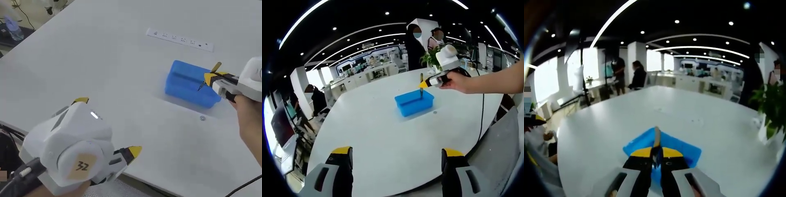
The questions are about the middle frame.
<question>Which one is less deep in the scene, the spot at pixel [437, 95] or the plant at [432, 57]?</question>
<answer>The spot at pixel [437, 95]</answer>
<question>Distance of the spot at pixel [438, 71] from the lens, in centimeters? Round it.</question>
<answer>71 cm</answer>
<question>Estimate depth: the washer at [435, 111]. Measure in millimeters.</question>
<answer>373 mm</answer>
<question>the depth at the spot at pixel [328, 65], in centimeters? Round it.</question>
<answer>376 cm</answer>
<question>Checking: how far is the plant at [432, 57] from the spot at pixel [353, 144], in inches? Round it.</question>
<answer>33 in</answer>
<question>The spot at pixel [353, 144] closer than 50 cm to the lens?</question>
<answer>Yes</answer>
